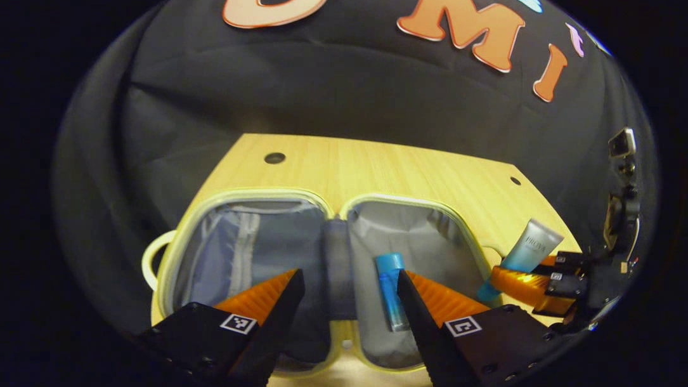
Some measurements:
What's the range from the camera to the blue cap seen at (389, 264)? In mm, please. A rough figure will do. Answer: 291
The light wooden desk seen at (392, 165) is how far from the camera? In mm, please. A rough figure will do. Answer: 580
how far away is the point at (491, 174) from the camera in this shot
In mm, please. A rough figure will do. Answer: 626
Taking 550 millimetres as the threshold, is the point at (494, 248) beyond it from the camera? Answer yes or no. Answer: No
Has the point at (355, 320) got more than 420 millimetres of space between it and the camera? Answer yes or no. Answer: No
